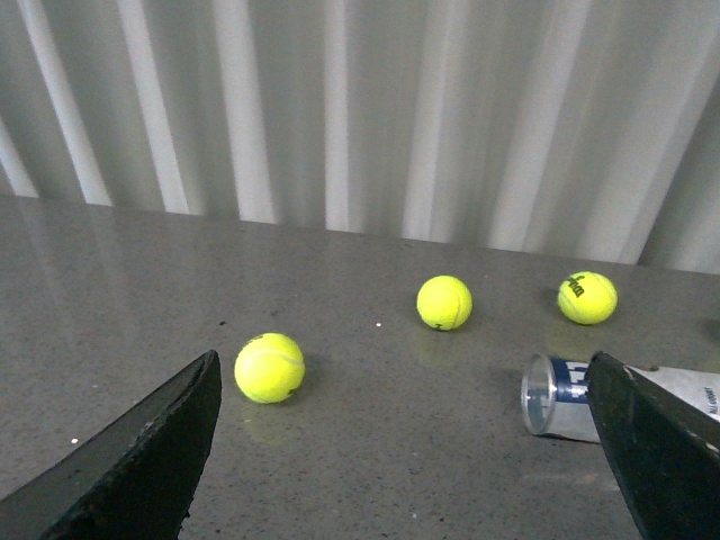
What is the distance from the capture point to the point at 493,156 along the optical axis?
0.686 m

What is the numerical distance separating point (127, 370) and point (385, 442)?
285 mm

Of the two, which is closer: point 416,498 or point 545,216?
point 416,498

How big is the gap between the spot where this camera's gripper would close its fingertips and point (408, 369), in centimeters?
40.6

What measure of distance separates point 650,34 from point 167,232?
0.763 metres

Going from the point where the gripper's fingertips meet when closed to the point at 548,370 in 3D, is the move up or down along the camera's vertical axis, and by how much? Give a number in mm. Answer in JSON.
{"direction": "down", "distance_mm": 65}

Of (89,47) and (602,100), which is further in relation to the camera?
(89,47)

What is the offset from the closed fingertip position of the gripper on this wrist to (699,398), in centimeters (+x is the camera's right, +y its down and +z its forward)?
(25.4, 7.3, 24.2)

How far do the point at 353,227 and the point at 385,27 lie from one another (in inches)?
12.18

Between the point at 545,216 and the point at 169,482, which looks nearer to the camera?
the point at 169,482

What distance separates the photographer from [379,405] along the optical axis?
1.478ft

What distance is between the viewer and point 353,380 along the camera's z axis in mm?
478

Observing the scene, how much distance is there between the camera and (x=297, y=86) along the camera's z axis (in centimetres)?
67.0

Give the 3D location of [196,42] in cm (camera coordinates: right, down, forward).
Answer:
(-24.4, -35.1, 66.6)

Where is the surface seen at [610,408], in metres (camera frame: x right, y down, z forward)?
(0.052, 0.027, 0.092)

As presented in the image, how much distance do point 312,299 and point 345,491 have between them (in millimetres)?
279

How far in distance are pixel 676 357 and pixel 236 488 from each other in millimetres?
524

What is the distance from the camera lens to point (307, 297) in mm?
604

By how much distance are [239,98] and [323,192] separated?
7.69 inches

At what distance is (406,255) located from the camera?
0.717 m

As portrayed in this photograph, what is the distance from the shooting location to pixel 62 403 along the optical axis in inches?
17.24

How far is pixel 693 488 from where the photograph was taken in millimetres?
72

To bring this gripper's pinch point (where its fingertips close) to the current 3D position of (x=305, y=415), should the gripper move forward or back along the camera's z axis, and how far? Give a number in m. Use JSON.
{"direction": "forward", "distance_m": 0.333}

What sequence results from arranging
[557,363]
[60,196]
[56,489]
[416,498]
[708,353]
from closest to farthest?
[56,489] < [416,498] < [557,363] < [708,353] < [60,196]

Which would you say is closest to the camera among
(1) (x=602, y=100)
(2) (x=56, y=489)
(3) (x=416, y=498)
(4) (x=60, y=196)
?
(2) (x=56, y=489)

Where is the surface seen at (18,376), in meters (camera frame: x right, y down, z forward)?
(-0.358, 0.105, 0.467)

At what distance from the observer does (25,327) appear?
20.97 inches
